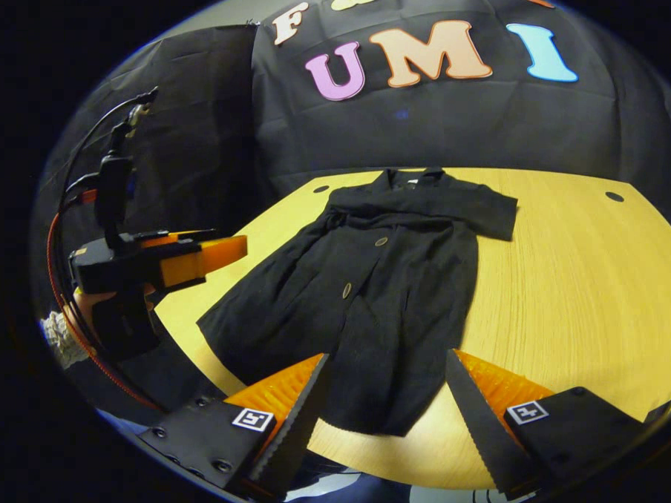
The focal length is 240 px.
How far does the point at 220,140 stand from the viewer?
2.958 feet

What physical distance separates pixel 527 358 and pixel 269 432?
19.3 centimetres

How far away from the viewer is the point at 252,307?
1.003 ft

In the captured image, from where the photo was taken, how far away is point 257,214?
1215mm

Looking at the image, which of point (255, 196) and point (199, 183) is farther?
point (255, 196)

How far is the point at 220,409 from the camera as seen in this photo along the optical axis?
0.222 feet

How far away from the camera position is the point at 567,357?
11.0cm

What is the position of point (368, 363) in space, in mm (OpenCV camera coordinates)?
(24, 105, 181)

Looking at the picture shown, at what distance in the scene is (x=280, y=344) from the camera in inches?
9.45

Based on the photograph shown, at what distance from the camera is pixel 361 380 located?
170 millimetres

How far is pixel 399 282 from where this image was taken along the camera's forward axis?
25.4cm

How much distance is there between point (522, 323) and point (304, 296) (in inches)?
9.54

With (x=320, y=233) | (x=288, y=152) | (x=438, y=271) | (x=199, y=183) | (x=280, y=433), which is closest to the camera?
(x=280, y=433)

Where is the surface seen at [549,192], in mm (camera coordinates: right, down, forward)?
(417, -152, 340)

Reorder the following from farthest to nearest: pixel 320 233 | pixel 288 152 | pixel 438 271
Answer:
pixel 288 152 → pixel 320 233 → pixel 438 271

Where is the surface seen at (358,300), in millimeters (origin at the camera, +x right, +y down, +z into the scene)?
(24, 58, 254)

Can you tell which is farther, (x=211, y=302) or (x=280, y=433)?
(x=211, y=302)

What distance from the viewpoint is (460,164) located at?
2.343 ft

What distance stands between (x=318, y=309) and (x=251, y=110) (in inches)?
48.94

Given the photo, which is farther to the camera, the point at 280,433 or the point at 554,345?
the point at 554,345

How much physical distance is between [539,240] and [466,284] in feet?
0.483

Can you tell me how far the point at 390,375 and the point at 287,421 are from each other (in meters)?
0.114

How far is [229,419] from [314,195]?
689 mm
